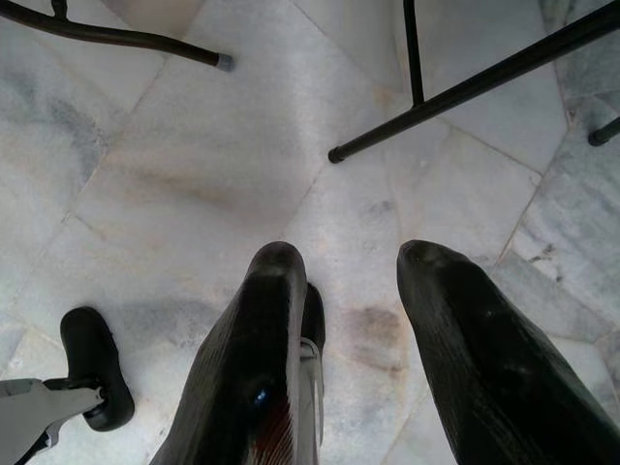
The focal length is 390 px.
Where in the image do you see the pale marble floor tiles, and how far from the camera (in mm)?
(194, 144), 657 mm

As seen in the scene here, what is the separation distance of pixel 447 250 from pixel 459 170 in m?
0.612

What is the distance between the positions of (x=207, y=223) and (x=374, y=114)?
33.2 centimetres

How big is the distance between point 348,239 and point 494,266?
249 mm

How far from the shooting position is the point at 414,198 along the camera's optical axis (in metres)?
0.647

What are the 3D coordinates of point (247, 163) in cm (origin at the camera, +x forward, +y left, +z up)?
(65.3, 10.5, 10.8)

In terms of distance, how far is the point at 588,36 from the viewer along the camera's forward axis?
0.279 metres

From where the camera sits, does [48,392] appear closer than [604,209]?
Yes

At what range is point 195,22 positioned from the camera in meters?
0.672

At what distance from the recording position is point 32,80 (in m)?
0.671

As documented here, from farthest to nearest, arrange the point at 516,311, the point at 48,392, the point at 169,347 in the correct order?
the point at 169,347, the point at 48,392, the point at 516,311

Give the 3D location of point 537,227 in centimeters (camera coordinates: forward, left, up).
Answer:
(65.1, -38.2, 0.1)

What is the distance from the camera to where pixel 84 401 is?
54.8cm

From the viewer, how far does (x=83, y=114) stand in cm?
66.4

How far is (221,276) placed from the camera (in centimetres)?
64.1

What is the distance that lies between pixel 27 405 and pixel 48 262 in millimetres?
280

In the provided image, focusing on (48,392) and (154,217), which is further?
(154,217)

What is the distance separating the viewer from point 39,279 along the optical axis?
2.115 feet
